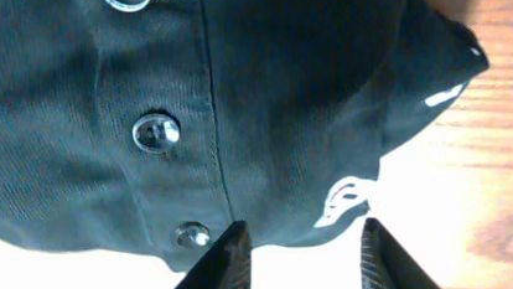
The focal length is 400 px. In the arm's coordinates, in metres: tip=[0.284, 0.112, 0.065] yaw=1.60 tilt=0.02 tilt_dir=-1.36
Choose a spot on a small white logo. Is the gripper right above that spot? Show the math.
Small white logo: at (350, 192)
Where the gripper would land: (304, 194)
Offset right in the image: about 0.015 m
Offset up in the image: about -0.008 m
Image right, in the arm's axes = (cos(yaw), sin(yaw)) = (cos(1.60), sin(1.60)) = (-0.029, 1.000)
Image up, in the arm's axes = (-sin(yaw), cos(yaw)) = (-1.000, -0.029)
Move = offset right * image right + offset up * image up = 0.015 * (-0.029, 1.000) + (-0.008) * (-1.000, -0.029) = (0.008, 0.015) m
Goal = tip + move = (0.284, 0.112) + (0.008, 0.015) = (0.292, 0.127) m
Distance to move = sqrt(0.008^2 + 0.015^2) = 0.017 m
Lined up (within 0.02 m)? 0.017 < 0.02, so yes
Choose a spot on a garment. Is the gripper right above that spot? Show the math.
Garment: at (122, 129)
Where the gripper would land: (304, 194)
Offset right in the image: about -0.046 m
Offset up in the image: about 0.023 m
Image right, in the arm's axes = (cos(yaw), sin(yaw)) = (cos(1.60), sin(1.60)) = (-0.029, 1.000)
Image up, in the arm's axes = (-sin(yaw), cos(yaw)) = (-1.000, -0.029)
Move = offset right * image right + offset up * image up = -0.046 * (-0.029, 1.000) + 0.023 * (-1.000, -0.029) = (-0.022, -0.047) m
Goal = tip + move = (0.284, 0.112) + (-0.022, -0.047) = (0.262, 0.065) m
Distance to move = sqrt((-0.022)^2 + (-0.047)^2) = 0.052 m
Lined up (within 0.02 m)? 0.052 >= 0.02, so no
